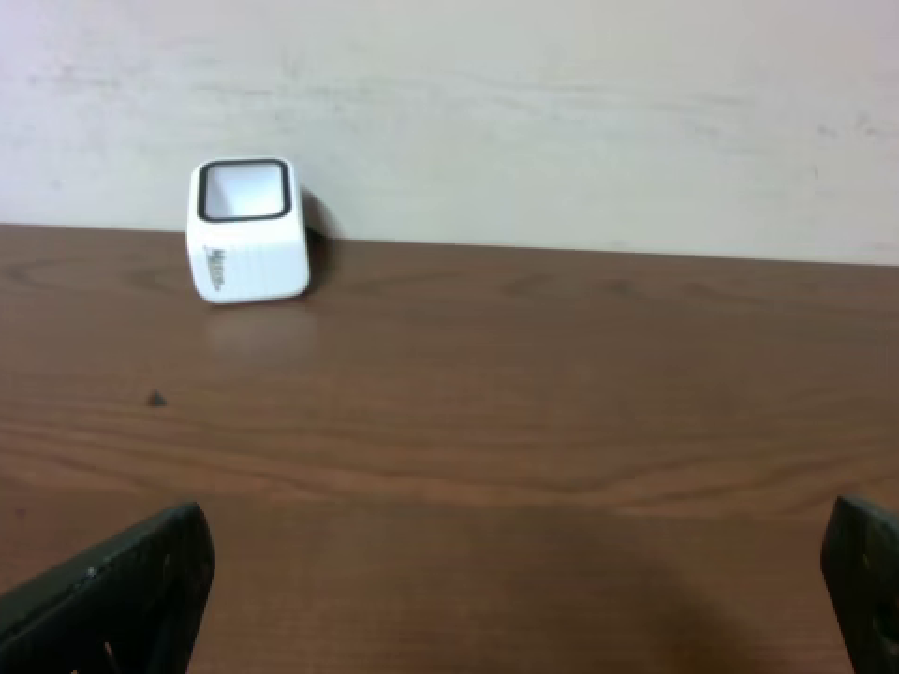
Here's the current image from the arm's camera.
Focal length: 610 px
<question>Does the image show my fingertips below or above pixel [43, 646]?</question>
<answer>Above</answer>
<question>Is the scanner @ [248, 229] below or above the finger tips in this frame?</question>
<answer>Above</answer>
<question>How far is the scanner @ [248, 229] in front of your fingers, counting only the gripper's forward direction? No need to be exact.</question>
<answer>About 38 cm</answer>
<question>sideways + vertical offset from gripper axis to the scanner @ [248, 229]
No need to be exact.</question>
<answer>Left by 20 cm; down by 5 cm</answer>
